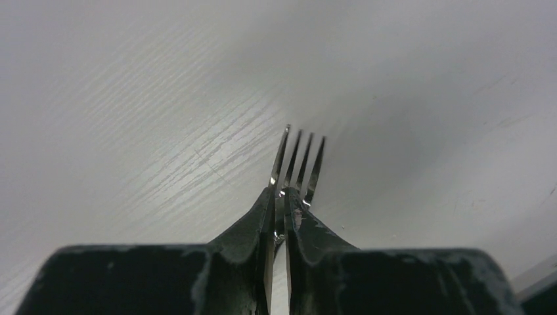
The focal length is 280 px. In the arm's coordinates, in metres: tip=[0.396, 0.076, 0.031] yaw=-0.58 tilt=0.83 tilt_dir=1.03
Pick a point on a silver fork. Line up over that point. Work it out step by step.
Silver fork: pixel (275, 174)
Where the gripper would land: (280, 188)
Gap right in the image ≈ -0.003 m
Gap up in the image ≈ 0.009 m
Image right, in the arm's axes = (cos(yaw), sin(yaw)) = (cos(-0.58), sin(-0.58)) = (0.836, -0.548)
Image up, in the arm's axes = (-sin(yaw), cos(yaw)) = (0.548, 0.836)
Move = gap right × image right + gap up × image up = -0.003 × (0.836, -0.548) + 0.009 × (0.548, 0.836) = (0.002, 0.009) m
Goal = tip + move = (0.396, 0.076) + (0.002, 0.009) = (0.398, 0.085) m
Length of the move = √(0.002² + 0.009²) = 0.009 m
Lined up to begin with (within 0.02 m)? 0.009 < 0.02, so yes
